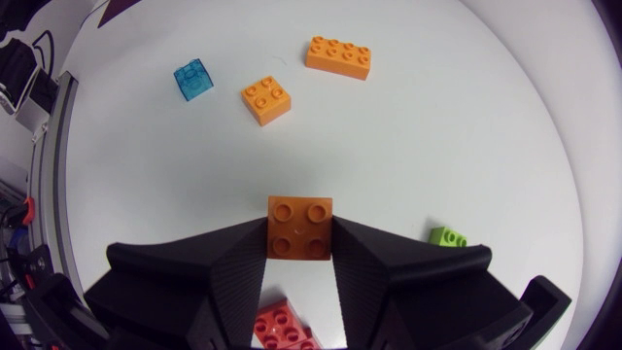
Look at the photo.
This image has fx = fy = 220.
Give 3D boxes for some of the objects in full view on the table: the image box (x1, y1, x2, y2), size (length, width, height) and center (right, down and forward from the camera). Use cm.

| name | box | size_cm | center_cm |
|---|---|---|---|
| blue translucent toy brick | [174, 59, 213, 101] | [3.4, 3.0, 2.0] | [-11.6, -9.3, 18.3] |

